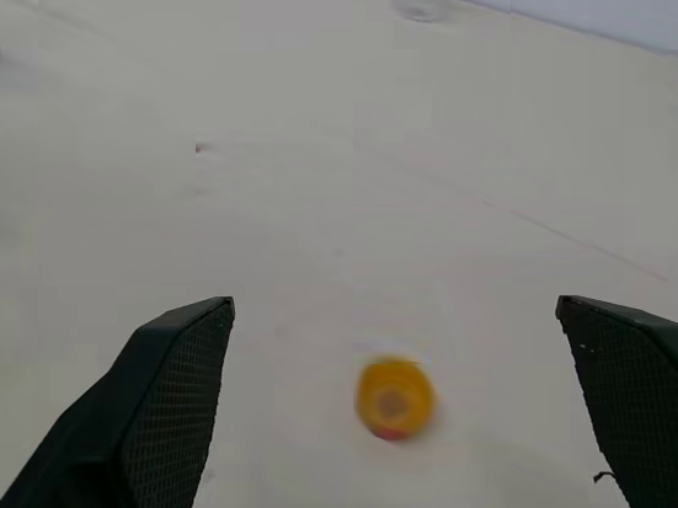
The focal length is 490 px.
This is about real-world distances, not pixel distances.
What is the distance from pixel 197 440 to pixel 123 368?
21 mm

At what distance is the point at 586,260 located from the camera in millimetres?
262

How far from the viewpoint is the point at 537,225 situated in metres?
0.285

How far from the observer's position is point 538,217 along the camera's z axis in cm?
29.1

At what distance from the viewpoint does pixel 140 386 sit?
6.4cm

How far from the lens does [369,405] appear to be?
18.9 cm

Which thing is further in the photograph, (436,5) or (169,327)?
(436,5)

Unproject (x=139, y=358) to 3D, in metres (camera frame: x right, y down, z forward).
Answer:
(-0.028, 0.015, 0.069)

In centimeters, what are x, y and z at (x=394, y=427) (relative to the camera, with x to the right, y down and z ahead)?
(2.1, 6.5, 18.2)

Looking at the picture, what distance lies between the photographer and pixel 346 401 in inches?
7.44

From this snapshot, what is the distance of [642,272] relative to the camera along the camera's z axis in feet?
0.838

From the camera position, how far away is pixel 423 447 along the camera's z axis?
17.5cm

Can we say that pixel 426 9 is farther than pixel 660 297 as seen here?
Yes

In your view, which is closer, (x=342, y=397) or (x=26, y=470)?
(x=26, y=470)

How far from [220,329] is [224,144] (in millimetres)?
263

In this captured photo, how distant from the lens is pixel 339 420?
0.597ft

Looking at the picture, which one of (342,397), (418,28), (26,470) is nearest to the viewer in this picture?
(26,470)

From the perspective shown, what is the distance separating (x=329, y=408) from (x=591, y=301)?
0.385 ft

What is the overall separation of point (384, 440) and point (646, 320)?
120 mm

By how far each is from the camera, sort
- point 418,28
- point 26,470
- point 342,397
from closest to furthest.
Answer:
1. point 26,470
2. point 342,397
3. point 418,28

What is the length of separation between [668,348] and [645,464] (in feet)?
0.061

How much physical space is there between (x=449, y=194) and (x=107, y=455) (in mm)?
275

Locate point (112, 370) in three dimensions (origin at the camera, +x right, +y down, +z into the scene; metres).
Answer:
(-0.031, 0.016, 0.067)
